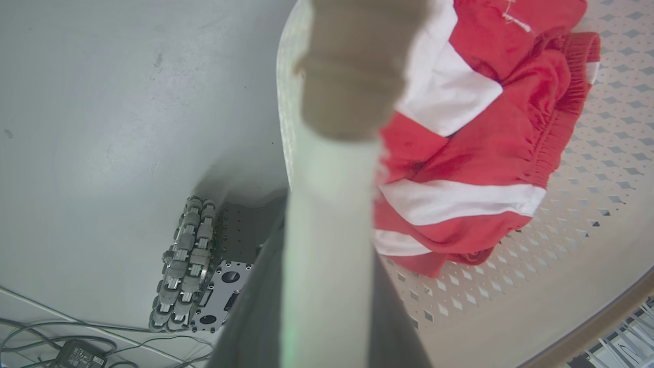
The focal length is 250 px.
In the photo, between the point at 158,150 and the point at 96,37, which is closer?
the point at 96,37

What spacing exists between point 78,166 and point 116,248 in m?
0.164

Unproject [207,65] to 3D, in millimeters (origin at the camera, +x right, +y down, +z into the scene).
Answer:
(-170, -158, 356)

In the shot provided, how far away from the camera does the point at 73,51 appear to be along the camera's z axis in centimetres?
30.7

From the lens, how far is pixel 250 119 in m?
0.415

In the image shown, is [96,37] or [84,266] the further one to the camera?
[84,266]

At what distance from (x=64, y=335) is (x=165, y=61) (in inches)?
24.36

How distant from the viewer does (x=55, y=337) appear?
1.603ft

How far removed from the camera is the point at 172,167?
1.342ft

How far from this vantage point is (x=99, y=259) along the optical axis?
1.460 feet

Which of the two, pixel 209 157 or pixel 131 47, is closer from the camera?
pixel 131 47

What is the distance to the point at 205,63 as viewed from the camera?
0.355m

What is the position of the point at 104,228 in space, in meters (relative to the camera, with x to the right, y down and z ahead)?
(-0.384, 0.092, 0.422)

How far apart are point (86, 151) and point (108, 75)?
122 millimetres

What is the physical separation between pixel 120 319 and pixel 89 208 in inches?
11.33

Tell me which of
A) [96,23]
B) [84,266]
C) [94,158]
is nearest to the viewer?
[96,23]

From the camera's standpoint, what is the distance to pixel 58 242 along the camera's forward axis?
411mm

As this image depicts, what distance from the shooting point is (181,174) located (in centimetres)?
41.9

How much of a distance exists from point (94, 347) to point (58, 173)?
0.441 metres

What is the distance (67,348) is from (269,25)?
2.474 ft

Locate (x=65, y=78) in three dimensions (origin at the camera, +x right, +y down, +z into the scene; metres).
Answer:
(-0.350, -0.129, 0.318)

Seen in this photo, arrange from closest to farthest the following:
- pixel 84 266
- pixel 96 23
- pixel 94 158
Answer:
1. pixel 96 23
2. pixel 94 158
3. pixel 84 266

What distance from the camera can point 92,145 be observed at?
0.361 meters
